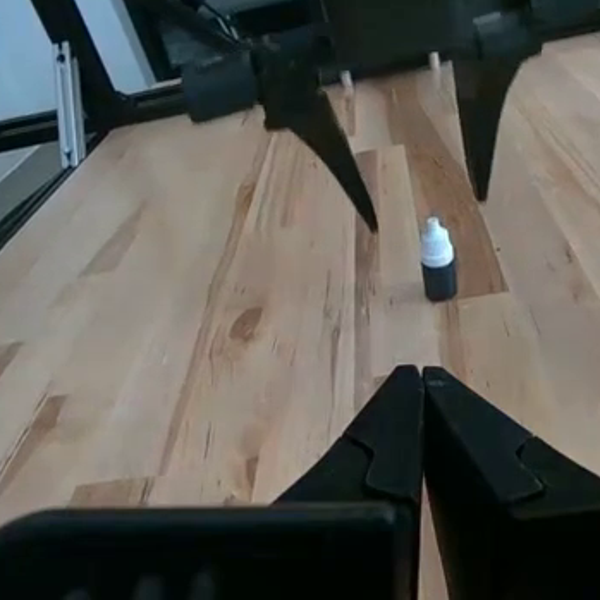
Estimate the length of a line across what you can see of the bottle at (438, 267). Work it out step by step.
Physical size ≈ 4.8 cm
Edge pixels: (432, 217), (443, 300)
Apparent size = √((443 - 432)² + (300 - 217)²) = 84 px
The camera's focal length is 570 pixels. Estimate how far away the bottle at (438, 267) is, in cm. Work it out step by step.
Depth = focal length × physical size / apparent size = 570 × 4.8 / 84 = 32.6 cm
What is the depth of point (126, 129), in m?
0.708
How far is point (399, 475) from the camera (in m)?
0.064
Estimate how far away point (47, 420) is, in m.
0.302
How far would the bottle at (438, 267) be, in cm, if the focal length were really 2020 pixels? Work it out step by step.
Depth = focal length × physical size / apparent size = 2020 × 4.8 / 84 = 115.4 cm
